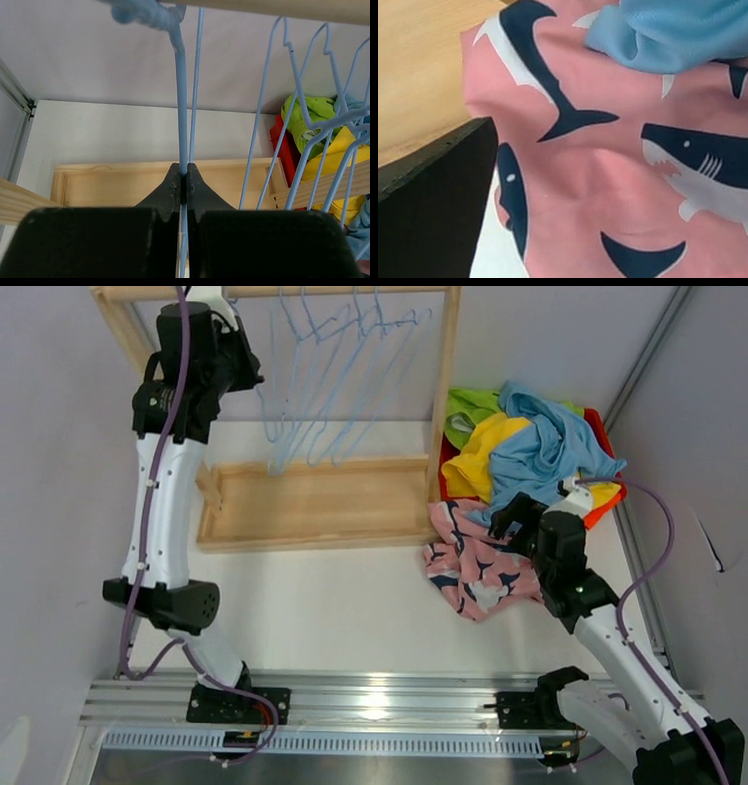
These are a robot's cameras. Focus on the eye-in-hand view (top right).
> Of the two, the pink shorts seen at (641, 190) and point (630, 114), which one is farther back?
Point (630, 114) is farther.
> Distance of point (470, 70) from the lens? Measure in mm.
About 319 mm.
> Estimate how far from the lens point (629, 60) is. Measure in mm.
It's 243 mm away.
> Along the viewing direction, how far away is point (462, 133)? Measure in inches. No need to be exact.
The depth is 5 in.
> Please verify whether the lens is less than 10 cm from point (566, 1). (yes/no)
No
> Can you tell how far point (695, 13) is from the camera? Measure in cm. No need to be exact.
It's about 21 cm away.
